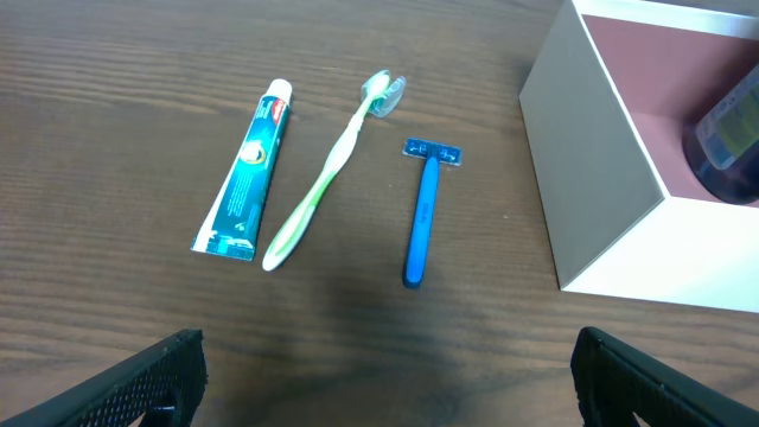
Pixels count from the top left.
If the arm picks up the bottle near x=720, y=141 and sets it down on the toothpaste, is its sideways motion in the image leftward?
Yes

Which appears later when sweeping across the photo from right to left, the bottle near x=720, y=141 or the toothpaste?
The toothpaste

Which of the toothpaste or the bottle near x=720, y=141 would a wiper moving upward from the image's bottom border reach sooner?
The toothpaste

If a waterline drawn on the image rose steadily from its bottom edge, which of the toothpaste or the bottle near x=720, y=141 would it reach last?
The bottle

